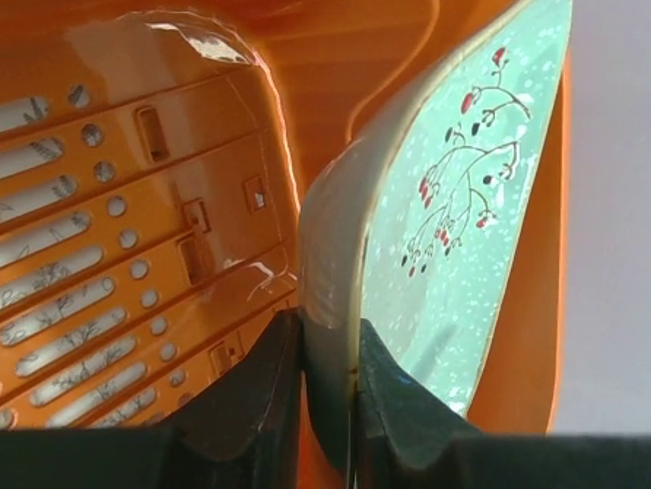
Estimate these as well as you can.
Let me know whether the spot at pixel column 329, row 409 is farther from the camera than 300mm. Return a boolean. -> False
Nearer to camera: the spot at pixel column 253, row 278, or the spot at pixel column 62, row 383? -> That's the spot at pixel column 62, row 383.
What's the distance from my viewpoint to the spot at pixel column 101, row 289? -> 255mm, roughly.
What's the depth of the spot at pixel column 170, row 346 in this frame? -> Close to 286mm.
